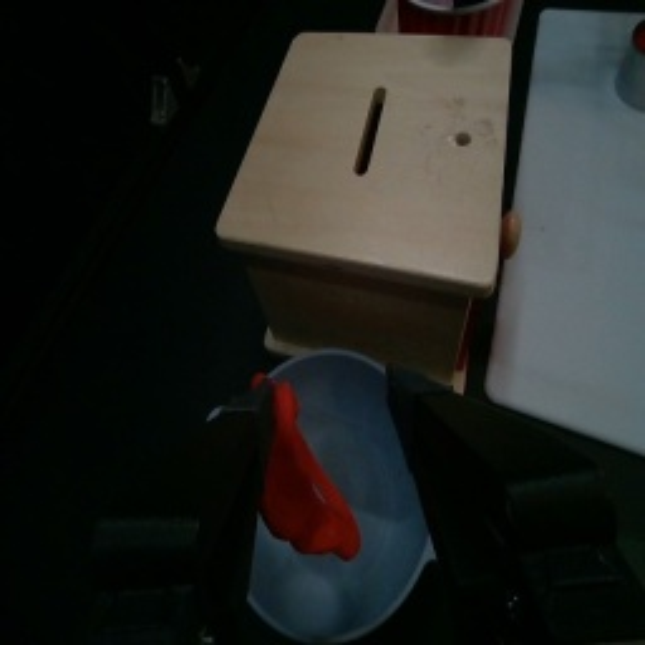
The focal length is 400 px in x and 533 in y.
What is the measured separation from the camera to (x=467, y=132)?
25.9cm

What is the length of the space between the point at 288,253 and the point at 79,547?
0.256 meters

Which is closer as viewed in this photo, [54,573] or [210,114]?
[54,573]

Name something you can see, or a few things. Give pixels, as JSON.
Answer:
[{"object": "red dough ring", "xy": [308, 495]}]

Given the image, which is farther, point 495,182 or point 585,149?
point 585,149

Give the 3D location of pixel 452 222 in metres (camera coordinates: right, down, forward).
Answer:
(0.077, -0.044, 0.232)

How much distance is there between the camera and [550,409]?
0.297 metres

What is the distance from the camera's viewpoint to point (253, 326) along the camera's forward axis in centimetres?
37.7

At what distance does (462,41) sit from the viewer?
297 millimetres

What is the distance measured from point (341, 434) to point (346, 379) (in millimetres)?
37

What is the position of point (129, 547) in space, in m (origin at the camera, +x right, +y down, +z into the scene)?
(-0.034, 0.030, 0.069)

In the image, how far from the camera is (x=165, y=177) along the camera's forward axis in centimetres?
47.9

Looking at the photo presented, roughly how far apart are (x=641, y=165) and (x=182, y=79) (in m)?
0.521

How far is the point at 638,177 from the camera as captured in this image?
0.366m

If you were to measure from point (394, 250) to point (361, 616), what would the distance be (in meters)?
0.172

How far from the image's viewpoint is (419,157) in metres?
0.257

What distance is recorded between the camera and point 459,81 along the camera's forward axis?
279 mm
